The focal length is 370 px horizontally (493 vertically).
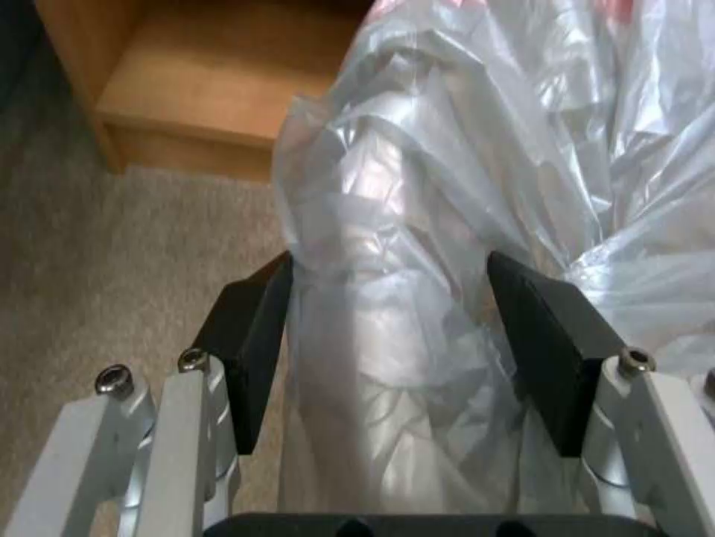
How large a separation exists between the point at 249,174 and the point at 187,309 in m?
0.132

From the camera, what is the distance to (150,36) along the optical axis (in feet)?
1.353

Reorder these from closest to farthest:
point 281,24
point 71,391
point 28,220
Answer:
point 71,391 < point 28,220 < point 281,24

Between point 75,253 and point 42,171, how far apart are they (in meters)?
0.094

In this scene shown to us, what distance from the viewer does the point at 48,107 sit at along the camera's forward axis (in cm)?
43.0

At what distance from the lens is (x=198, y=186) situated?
0.422m

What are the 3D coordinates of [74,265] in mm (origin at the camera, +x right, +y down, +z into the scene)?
(-290, -1, 369)

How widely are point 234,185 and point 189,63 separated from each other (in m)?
0.110

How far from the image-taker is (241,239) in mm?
405

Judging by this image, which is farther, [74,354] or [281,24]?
[281,24]

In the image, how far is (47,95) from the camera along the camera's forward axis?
1.428 feet

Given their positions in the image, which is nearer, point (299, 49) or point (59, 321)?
point (59, 321)

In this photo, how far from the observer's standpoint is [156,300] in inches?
14.47

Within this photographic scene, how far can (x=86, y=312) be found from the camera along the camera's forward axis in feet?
1.158

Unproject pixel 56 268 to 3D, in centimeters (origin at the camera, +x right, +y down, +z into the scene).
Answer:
(-30.5, 0.1, 36.5)

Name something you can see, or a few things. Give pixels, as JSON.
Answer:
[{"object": "bag", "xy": [447, 209]}]

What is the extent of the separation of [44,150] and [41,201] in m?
0.054

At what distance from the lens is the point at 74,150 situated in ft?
1.369
